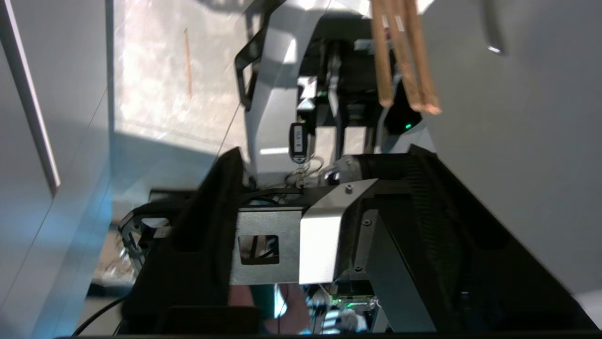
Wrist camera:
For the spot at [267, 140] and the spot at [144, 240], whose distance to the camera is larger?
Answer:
the spot at [267, 140]
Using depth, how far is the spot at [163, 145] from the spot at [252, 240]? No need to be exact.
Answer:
92 cm
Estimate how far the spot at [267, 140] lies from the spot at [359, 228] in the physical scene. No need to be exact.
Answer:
45 cm
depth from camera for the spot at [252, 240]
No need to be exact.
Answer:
42 cm
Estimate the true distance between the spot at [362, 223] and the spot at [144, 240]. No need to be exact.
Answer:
29 cm
